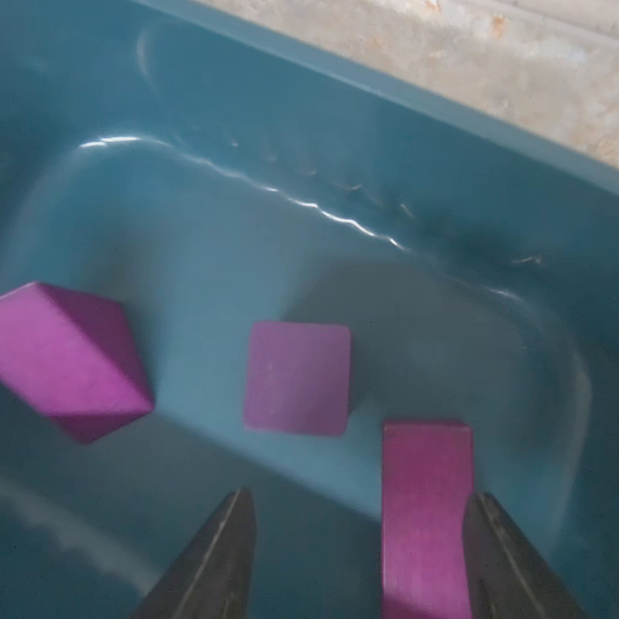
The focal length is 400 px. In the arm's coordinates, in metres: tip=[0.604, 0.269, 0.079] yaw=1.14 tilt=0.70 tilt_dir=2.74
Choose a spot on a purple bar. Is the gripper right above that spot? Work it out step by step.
Purple bar: at (428, 450)
Where the gripper would land: (366, 465)
Error right in the picture ≈ 0.021 m
Error up in the picture ≈ 0.007 m
Picture right, in the arm's axes = (cos(yaw), sin(yaw)) = (cos(1.14), sin(1.14)) = (0.418, 0.909)
Picture up, in the arm's axes = (-sin(yaw), cos(yaw)) = (-0.909, 0.418)
Move = error right × picture right + error up × picture up = 0.021 × (0.418, 0.909) + 0.007 × (-0.909, 0.418) = (0.002, 0.022) m
Target = tip + move = (0.604, 0.269) + (0.002, 0.022) = (0.606, 0.291) m
Length of the move = √(0.002² + 0.022²) = 0.022 m
Lined up (within 0.02 m)? 0.022 ≥ 0.02, so no
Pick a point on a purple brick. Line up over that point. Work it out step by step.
Purple brick: at (49, 338)
Where the gripper would land: (366, 465)
Error right in the picture ≈ -0.098 m
Error up in the picture ≈ 0.039 m
Picture right, in the arm's axes = (cos(yaw), sin(yaw)) = (cos(1.14), sin(1.14)) = (0.418, 0.909)
Picture up, in the arm's axes = (-sin(yaw), cos(yaw)) = (-0.909, 0.418)
Move = error right × picture right + error up × picture up = -0.098 × (0.418, 0.909) + 0.039 × (-0.909, 0.418) = (-0.076, -0.073) m
Target = tip + move = (0.604, 0.269) + (-0.076, -0.073) = (0.528, 0.196) m
Length of the move = √((-0.076)² + (-0.073)²) = 0.105 m
Lined up already (within 0.02 m)? 0.105 ≥ 0.02, so no
